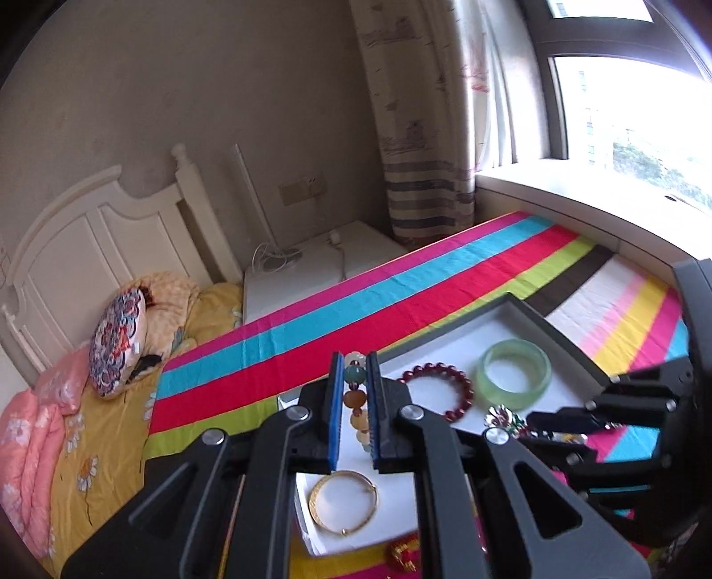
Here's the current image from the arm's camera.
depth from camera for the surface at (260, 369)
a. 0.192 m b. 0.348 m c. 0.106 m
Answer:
b. 0.348 m
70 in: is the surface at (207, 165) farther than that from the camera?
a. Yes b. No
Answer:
b. No
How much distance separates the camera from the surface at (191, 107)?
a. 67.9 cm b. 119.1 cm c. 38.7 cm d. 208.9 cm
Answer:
a. 67.9 cm
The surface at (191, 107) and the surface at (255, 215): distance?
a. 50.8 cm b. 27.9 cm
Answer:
a. 50.8 cm
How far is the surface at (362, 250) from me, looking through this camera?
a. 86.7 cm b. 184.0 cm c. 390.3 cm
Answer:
a. 86.7 cm
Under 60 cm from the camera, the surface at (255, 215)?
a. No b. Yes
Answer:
a. No
